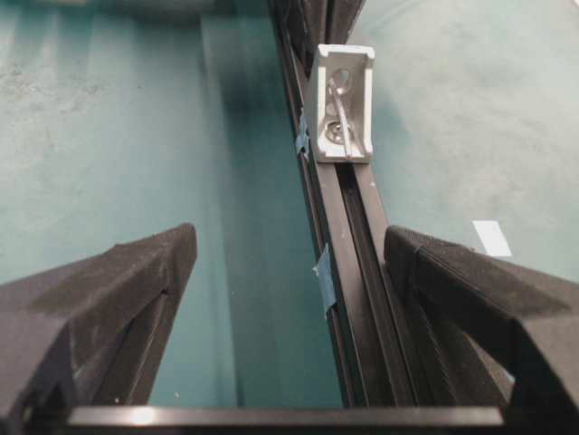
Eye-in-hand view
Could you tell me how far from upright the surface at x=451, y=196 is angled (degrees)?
90
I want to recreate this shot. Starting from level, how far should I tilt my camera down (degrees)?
49
